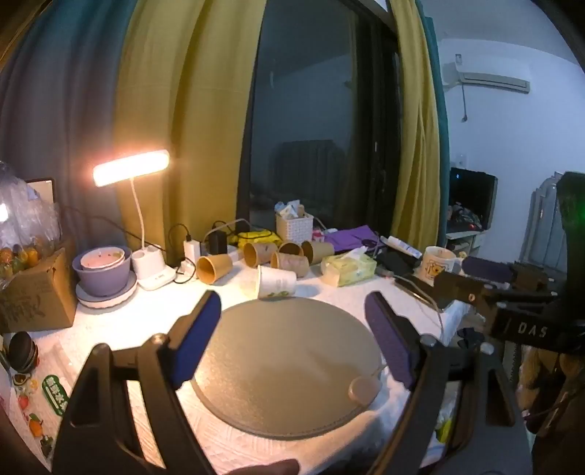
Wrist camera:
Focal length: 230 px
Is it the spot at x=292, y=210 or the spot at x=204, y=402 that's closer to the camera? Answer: That would be the spot at x=204, y=402.
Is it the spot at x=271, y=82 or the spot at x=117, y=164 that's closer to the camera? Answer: That would be the spot at x=117, y=164.
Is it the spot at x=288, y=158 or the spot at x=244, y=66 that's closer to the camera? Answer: That would be the spot at x=244, y=66.
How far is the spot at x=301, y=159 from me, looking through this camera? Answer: About 98.2 centimeters from the camera.
